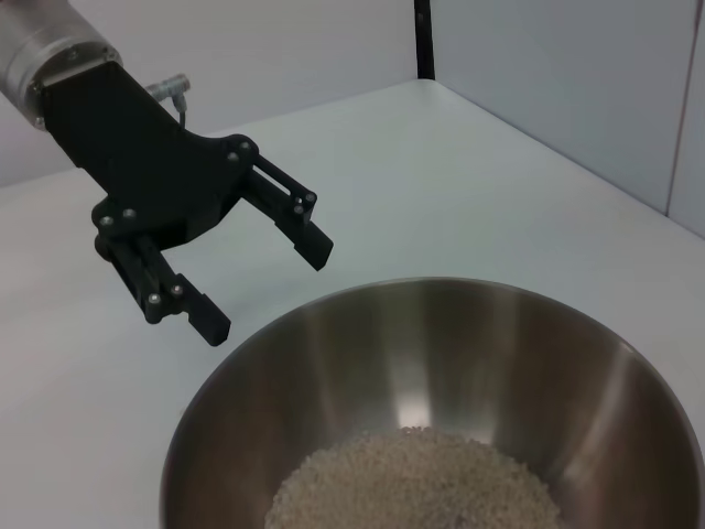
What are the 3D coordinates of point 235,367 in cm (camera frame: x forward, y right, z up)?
(34.2, -6.4, -5.2)

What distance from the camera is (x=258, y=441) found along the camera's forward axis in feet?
1.155

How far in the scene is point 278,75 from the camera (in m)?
0.809

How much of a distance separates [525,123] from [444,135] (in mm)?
87

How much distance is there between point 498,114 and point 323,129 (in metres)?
0.201

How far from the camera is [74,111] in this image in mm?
339

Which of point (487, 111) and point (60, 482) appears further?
point (487, 111)

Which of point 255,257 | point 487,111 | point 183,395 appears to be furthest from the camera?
point 487,111

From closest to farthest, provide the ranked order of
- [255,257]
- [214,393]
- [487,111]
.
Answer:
[214,393]
[255,257]
[487,111]

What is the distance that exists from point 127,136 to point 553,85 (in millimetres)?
438

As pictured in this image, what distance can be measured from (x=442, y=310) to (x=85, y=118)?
21.1cm

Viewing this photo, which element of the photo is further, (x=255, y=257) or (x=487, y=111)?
(x=487, y=111)

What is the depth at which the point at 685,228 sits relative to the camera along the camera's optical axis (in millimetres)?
542

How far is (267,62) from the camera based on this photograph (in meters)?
0.795

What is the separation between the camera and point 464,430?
37.9 cm

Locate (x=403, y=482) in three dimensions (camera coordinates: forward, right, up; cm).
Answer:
(36.2, 2.4, -11.7)

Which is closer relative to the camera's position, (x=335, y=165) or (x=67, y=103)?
(x=67, y=103)

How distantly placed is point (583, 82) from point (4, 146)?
597mm

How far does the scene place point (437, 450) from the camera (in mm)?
375

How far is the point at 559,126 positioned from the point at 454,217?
15.6 centimetres

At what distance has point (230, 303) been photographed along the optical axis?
0.525 metres

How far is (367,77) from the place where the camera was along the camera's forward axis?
2.820 feet

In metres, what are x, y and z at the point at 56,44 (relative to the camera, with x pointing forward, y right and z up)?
(0.336, -0.151, 0.110)
